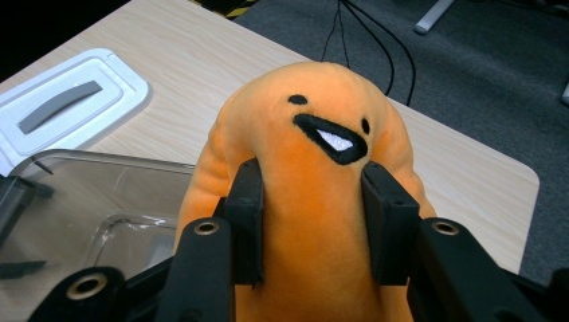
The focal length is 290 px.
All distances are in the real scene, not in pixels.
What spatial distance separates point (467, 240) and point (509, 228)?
432 mm

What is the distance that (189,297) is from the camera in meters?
0.049

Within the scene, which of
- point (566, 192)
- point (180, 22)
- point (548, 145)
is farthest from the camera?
point (548, 145)

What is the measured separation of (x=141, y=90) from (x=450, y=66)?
4.927 feet

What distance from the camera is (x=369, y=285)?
79 mm

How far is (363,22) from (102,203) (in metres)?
1.616

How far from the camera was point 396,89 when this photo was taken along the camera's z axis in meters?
1.377

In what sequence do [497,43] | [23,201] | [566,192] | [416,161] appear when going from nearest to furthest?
[23,201] < [416,161] < [566,192] < [497,43]

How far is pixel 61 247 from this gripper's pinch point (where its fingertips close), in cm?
39.6

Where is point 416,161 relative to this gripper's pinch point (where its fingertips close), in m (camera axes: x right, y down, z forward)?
(0.192, -0.005, 0.328)

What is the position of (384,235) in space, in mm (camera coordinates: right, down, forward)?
(25, 19, 72)

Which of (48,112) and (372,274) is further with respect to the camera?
(48,112)

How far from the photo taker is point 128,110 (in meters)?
0.456

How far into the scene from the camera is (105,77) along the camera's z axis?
0.489 meters

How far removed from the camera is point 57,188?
34.4 cm

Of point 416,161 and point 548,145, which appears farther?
point 548,145

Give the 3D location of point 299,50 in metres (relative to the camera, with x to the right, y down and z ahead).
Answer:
(0.081, -0.562, 1.482)

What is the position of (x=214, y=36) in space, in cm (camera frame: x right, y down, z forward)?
(-13.4, -23.7, 55.6)

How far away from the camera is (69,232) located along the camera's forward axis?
0.372 metres

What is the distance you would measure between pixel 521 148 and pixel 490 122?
0.159 metres

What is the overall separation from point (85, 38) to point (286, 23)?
3.991ft

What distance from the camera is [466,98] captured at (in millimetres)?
1360

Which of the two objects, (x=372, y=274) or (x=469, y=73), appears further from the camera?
(x=469, y=73)

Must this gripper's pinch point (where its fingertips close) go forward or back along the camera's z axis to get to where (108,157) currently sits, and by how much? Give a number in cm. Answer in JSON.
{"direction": "forward", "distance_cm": 17.0}

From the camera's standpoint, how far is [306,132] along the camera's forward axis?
0.079 metres

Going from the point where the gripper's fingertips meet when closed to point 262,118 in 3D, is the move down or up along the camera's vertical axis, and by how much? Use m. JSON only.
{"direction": "up", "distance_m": 0.019}

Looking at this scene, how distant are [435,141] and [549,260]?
0.960 m
